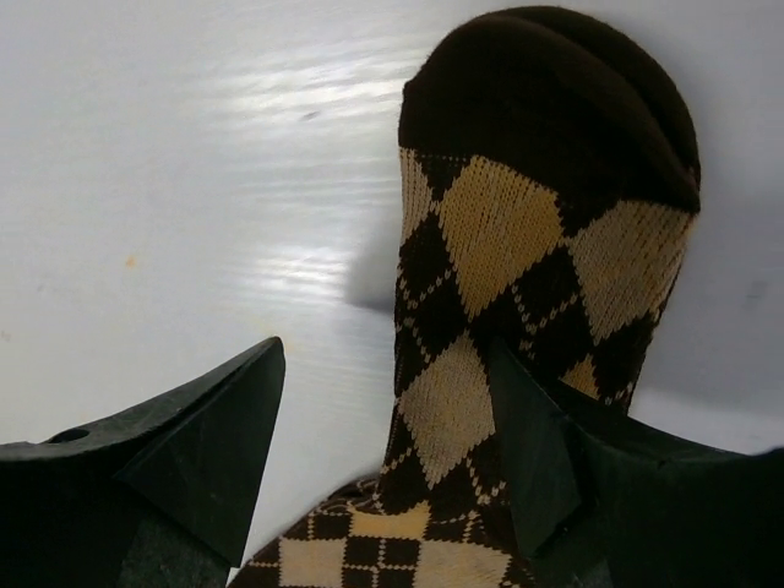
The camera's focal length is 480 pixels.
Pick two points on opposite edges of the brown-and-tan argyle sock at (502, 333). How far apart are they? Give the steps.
Physical size ≈ 7.2 cm
Edge pixels: (396, 296), (636, 380)
Size in the image = √((636 - 396)² + (380 - 296)²) = 254 px
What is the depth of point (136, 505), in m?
0.068
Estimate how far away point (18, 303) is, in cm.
22.6
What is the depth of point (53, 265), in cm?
20.7
